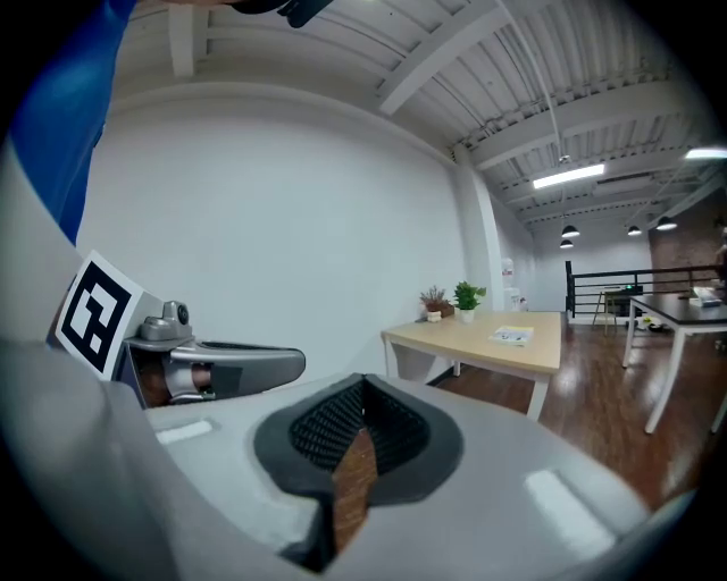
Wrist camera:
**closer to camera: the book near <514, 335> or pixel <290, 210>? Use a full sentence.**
Measured from the camera, the closer of the book near <514, 335> and pixel <290, 210> is the book near <514, 335>.

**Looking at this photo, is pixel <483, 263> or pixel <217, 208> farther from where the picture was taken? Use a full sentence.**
Comparing how far pixel <483, 263> and pixel <217, 208> are from the camera, the farther is pixel <483, 263>.

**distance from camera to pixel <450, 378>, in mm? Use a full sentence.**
From the viewpoint of this photo, pixel <450, 378> is 1635 mm away.

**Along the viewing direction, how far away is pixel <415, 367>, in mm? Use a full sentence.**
Seen from the camera, pixel <415, 367> lies at a depth of 1376 mm.

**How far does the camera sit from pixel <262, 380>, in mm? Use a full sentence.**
Seen from the camera, pixel <262, 380> lies at a depth of 110 mm.

